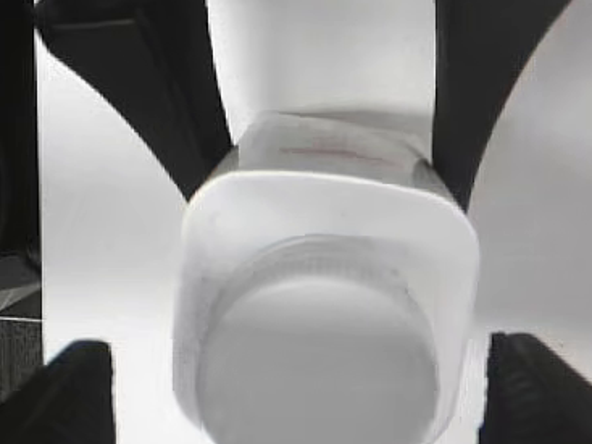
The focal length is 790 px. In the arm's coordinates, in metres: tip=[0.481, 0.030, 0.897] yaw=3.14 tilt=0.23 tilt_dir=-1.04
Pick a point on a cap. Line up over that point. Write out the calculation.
Cap: pixel (313, 381)
Going straight down, the gripper lands at: (302, 391)
Offset right in the image ≈ 0.001 m
Offset up in the image ≈ 0.002 m
Image right, in the arm's axes = (cos(yaw), sin(yaw)) = (cos(3.14), sin(3.14)) = (-1.000, 0.002)
Image up, in the arm's axes = (-sin(yaw), cos(yaw)) = (-0.002, -1.000)
Move = offset right × image right + offset up × image up = 0.001 × (-1.000, 0.002) + 0.002 × (-0.002, -1.000) = (-0.001, -0.002) m
New position = tip + move = (0.481, 0.030) + (-0.001, -0.002) = (0.480, 0.028) m
Length of the move = √((-0.001)² + (-0.002)²) = 0.002 m
Already lined up (within 0.02 m)? 0.002 < 0.02, so yes
